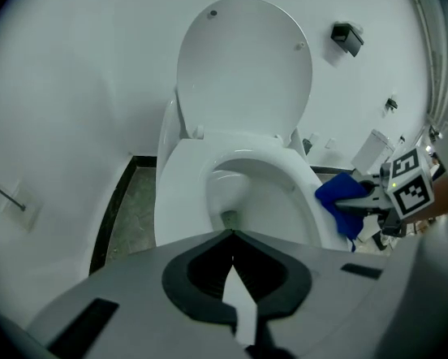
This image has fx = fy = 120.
1. Please compute the straight-line distance between the cloth located at (340, 190) and the surface at (128, 191).
~88.4 cm
2. Say which is more distant from the camera: the cloth located at (340, 190) or the surface at (131, 113).
The surface at (131, 113) is the farther one.
3. How far are the surface at (199, 63) and the surface at (131, 113) from each other?
Close to 51.8 cm.
